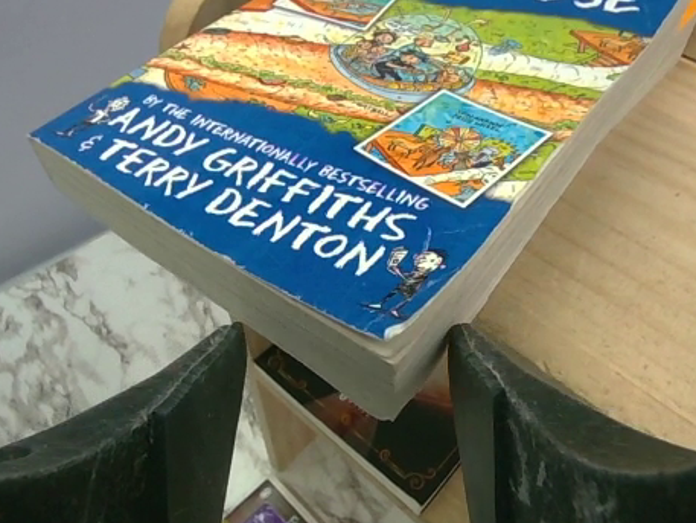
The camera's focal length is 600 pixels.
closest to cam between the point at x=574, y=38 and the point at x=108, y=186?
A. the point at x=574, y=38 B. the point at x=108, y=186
B
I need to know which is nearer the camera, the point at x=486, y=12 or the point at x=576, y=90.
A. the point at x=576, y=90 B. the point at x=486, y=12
A
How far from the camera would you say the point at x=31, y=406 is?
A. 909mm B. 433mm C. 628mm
C
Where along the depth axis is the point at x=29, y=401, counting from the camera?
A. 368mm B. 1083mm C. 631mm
C
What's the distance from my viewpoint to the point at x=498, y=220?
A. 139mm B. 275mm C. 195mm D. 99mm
A
